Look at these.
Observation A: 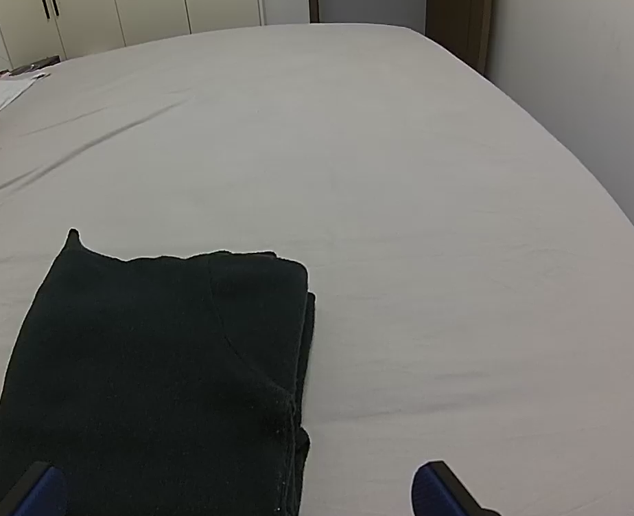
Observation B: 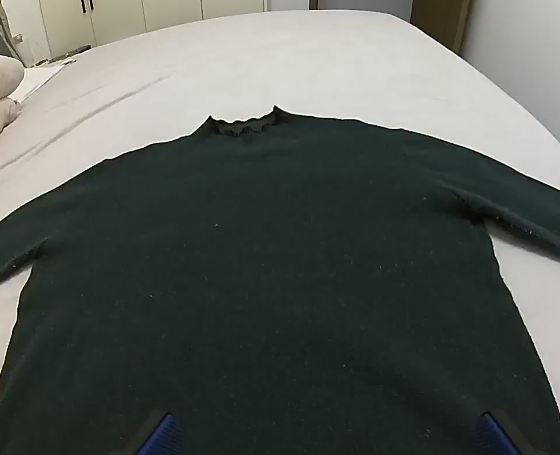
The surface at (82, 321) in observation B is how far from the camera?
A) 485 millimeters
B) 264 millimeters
B
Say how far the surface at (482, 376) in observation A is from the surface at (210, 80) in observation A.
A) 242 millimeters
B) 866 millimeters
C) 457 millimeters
B
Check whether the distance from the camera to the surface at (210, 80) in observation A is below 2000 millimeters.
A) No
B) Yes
B
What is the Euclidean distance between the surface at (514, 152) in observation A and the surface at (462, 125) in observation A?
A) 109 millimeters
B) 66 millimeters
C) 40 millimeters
A
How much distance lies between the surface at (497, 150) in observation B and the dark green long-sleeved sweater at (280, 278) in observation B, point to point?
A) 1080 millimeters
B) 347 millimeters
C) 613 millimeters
B
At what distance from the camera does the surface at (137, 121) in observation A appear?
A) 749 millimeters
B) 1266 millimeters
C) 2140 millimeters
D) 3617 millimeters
A
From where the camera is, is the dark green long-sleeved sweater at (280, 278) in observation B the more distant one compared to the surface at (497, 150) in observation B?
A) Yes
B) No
B
